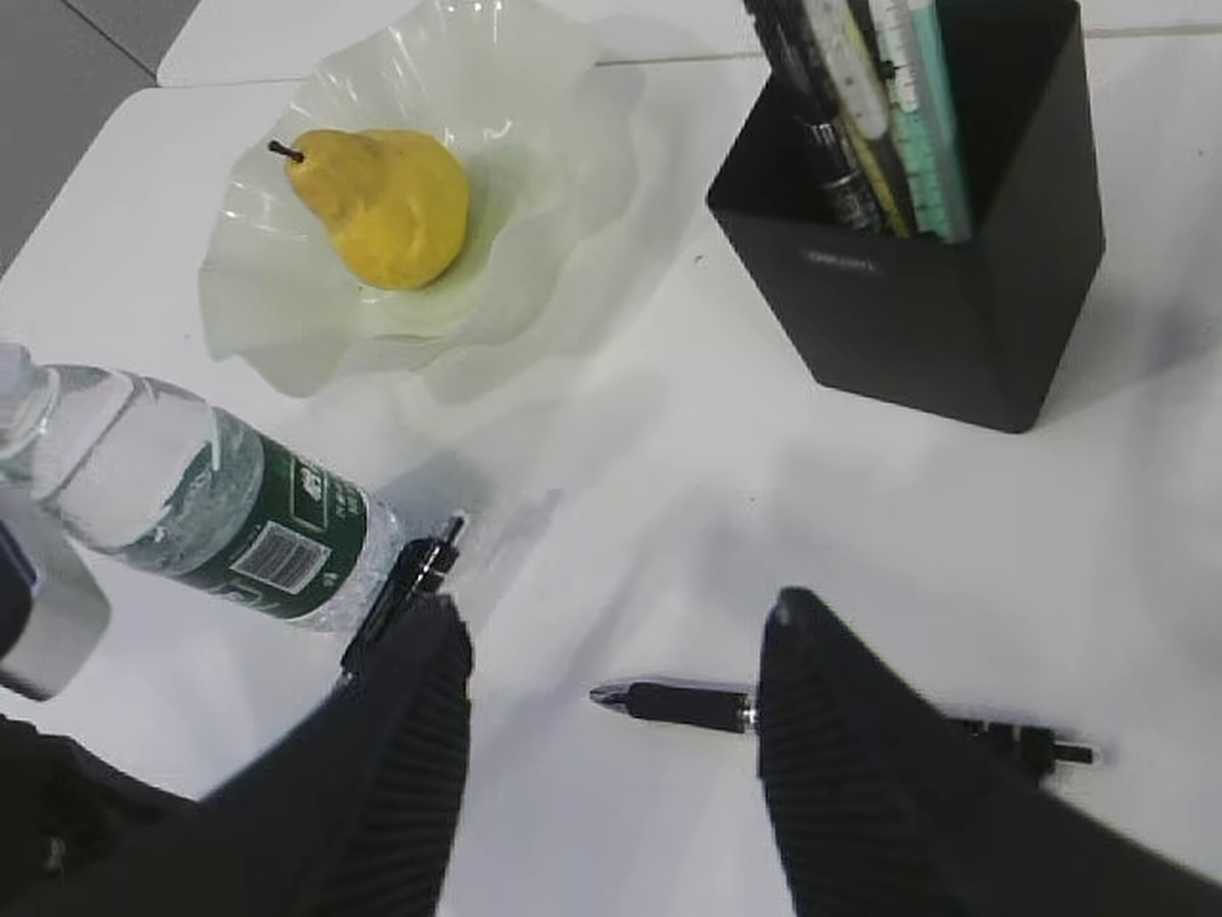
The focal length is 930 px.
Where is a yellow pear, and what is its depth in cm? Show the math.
Position in the image: (388, 191)
Opposite edges: (346, 132), (442, 270)
Apparent size = √((442 − 346)² + (270 − 132)²) = 168 px
True size ≈ 7.1 cm
Distance = focal length × true size ÷ apparent size = 930 × 7.1 ÷ 168 = 39.3 cm
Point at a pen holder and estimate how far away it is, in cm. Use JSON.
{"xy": [930, 325], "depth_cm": 24.6}
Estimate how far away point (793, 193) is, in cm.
27.5
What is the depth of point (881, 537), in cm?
29.4
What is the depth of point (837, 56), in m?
0.258
